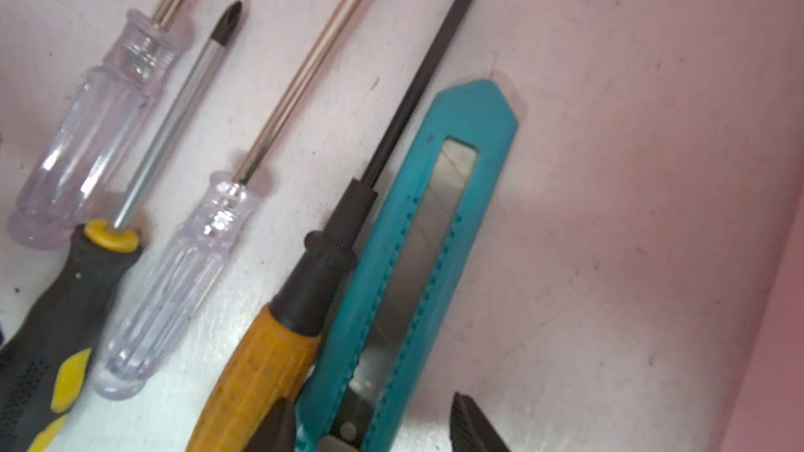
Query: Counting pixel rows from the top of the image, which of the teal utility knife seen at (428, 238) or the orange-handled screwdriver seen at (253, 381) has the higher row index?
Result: The orange-handled screwdriver
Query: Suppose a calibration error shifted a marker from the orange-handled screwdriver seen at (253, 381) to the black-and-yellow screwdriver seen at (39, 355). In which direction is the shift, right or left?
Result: Left
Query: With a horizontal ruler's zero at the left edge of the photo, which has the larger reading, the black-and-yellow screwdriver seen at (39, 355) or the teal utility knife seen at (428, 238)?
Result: The teal utility knife
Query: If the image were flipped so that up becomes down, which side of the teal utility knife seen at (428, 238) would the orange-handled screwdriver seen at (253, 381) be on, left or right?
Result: Left
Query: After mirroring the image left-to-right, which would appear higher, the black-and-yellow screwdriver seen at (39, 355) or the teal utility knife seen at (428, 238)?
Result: The teal utility knife
